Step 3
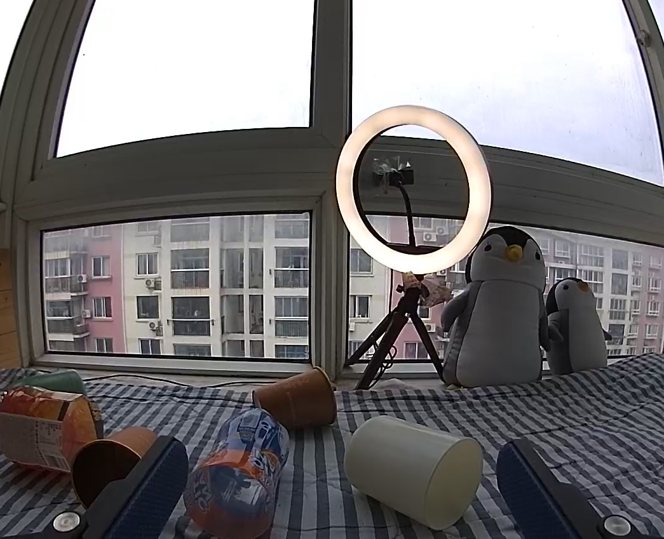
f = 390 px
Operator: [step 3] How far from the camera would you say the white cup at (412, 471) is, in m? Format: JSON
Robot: {"answer_m": 0.248}
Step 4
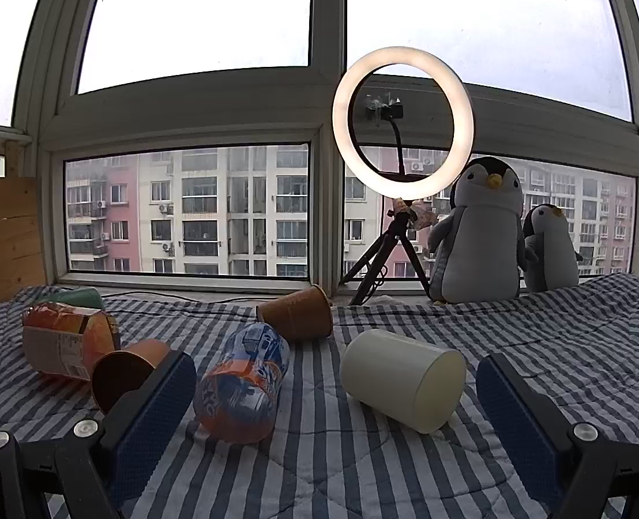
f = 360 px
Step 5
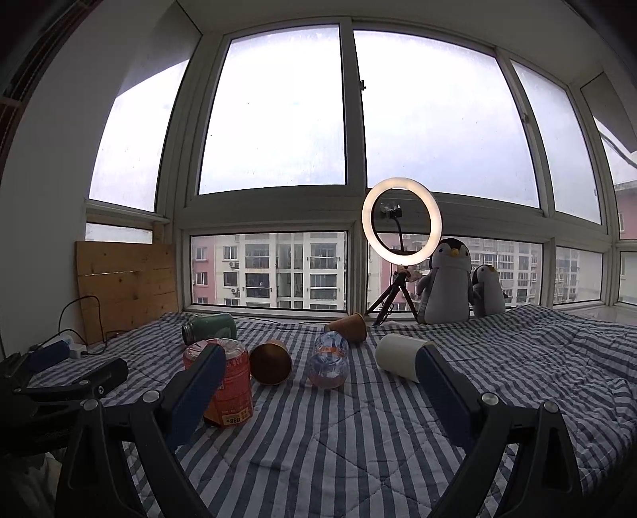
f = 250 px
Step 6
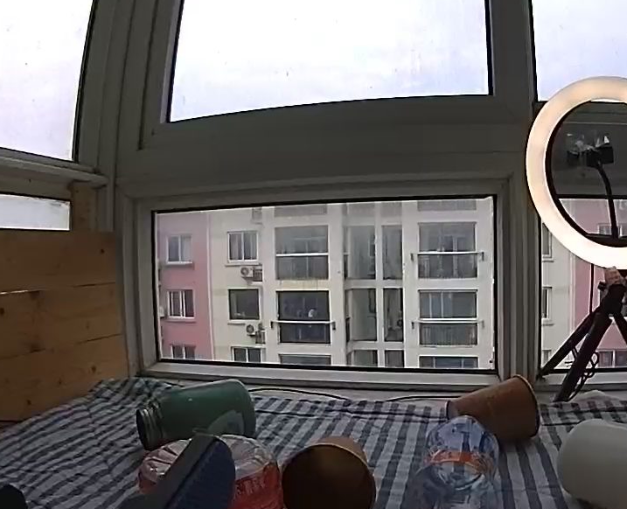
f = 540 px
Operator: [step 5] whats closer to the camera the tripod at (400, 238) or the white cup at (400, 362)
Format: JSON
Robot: {"answer": "white cup"}
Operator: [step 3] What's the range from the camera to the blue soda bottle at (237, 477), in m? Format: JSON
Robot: {"answer_m": 0.229}
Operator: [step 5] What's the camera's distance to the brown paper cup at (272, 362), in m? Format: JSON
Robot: {"answer_m": 0.379}
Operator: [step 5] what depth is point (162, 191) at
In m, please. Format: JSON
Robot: {"answer_m": 0.812}
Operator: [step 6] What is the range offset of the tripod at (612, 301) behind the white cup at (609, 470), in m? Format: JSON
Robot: {"answer_m": 0.318}
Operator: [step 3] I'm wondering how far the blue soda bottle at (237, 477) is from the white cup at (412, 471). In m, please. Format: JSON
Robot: {"answer_m": 0.123}
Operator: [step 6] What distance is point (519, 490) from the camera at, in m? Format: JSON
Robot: {"answer_m": 0.418}
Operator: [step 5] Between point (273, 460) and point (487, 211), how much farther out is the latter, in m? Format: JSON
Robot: {"answer_m": 0.550}
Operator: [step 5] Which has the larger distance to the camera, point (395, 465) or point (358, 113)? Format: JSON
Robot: {"answer": "point (358, 113)"}
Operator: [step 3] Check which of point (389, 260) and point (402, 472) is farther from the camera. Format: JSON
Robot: {"answer": "point (389, 260)"}
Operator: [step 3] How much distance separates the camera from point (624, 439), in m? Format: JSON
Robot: {"answer_m": 0.340}
